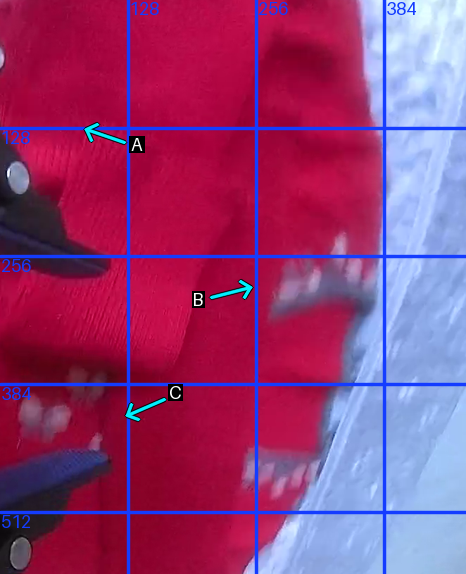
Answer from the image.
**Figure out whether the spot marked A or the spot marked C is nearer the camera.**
spot marked A

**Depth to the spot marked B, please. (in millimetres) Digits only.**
260

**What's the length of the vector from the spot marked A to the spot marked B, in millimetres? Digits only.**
131

